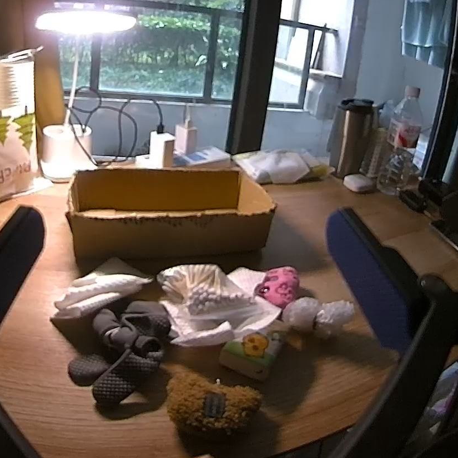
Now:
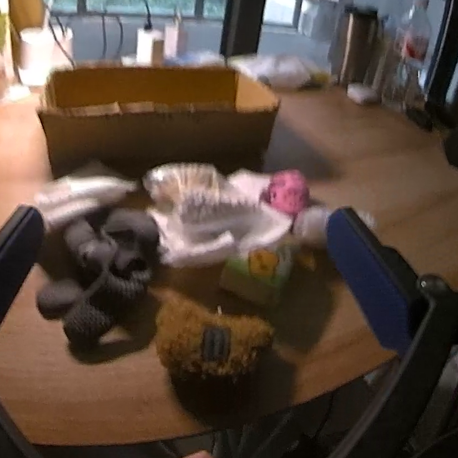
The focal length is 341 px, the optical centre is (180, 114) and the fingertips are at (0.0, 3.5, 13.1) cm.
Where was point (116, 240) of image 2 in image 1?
[135, 326]
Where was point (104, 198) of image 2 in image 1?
[124, 290]
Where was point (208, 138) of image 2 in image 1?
[213, 239]
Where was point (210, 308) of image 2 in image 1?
[211, 380]
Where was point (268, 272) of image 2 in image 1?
[259, 352]
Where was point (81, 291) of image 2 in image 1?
[107, 365]
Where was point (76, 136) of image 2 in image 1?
[98, 235]
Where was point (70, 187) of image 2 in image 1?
[95, 281]
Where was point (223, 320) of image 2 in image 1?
[221, 388]
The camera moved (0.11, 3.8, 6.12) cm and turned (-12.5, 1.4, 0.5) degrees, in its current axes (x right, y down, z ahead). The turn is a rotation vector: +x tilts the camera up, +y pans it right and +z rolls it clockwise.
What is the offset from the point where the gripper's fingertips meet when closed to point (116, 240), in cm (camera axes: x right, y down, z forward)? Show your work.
Same point in image 1: (135, 326)
Lens distortion: too large to triangulate
Depth by eye ≈ 24.5 cm
Right of the camera ≈ -4.9 cm
Down from the camera ≈ 9.7 cm
Offset = (right, down, depth) - fingertips = (-4.9, 9.7, 24.5) - (0.0, 3.5, 13.1) = (-4.9, 6.2, 11.4) cm
Between the fingers? no
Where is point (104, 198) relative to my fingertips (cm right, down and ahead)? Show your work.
Same point in image 1: (124, 290)
Lens distortion: too large to triangulate
Depth by eye ≈ 28.3 cm
Right of the camera ≈ -6.6 cm
Down from the camera ≈ 7.3 cm
Offset = (right, down, depth) - fingertips = (-6.6, 7.3, 28.3) - (0.0, 3.5, 13.1) = (-6.6, 3.8, 15.2) cm
Between the fingers? no
